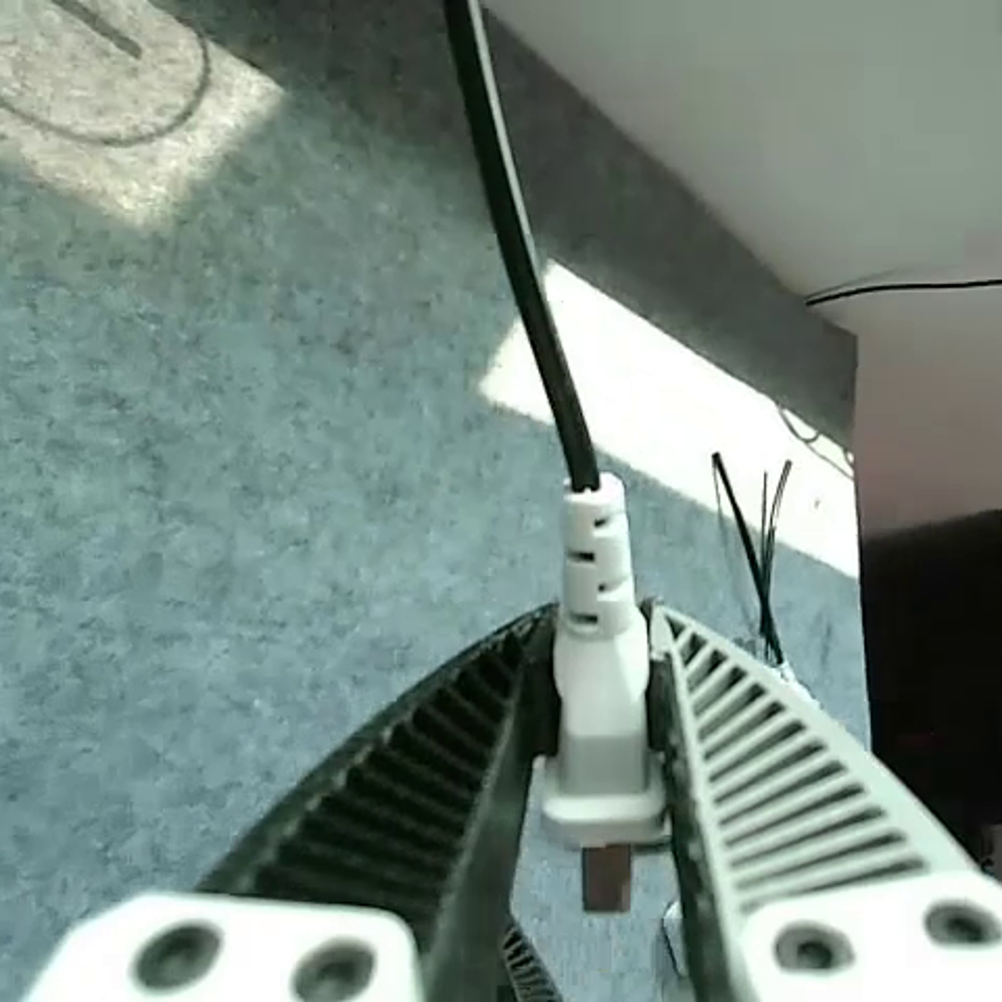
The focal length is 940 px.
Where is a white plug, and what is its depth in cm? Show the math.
Position in the image: (604, 798)
Endpoints: (604, 474), (604, 844)
Apparent span = 844 - 474 = 370 px
True span: about 4.6 cm
Depth = focal length * true span / apparent span = 940 * 4.6 / 370 = 11.7 cm
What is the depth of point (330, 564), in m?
0.32
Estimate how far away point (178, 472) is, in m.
0.28
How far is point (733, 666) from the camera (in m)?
0.12
